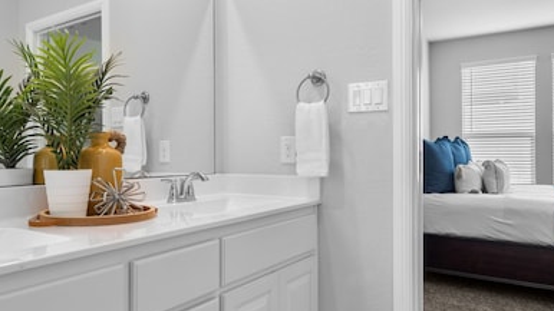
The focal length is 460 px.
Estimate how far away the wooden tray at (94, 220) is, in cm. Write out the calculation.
Opposite edges: (27, 221), (157, 213)
Actual span ≈ 36.1 cm
Span in the image = √((157 - 27)² + (221 - 213)²) = 130 px
Depth = focal length × actual span / span in the image = 460 × 36.1 / 130 = 127.7 cm
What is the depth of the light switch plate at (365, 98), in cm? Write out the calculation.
Opposite edges: (347, 96), (388, 96)
Actual span ≈ 15.9 cm
Span in the image = 388 - 347 = 41 px
Depth = focal length × actual span / span in the image = 460 × 15.9 / 41 = 178.4 cm
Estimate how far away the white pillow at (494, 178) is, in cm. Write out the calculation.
Opposite edges: (496, 159), (496, 194)
Actual span ≈ 29.1 cm
Span in the image = 194 - 159 = 35 px
Depth = focal length × actual span / span in the image = 460 × 29.1 / 35 = 382.5 cm
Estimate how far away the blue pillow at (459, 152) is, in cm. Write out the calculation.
Opposite edges: (457, 136), (463, 164)
Actual span ≈ 27.7 cm
Span in the image = √((463 - 457)² + (164 - 136)²) = 29 px
Depth = focal length × actual span / span in the image = 460 × 27.7 / 29 = 439.4 cm
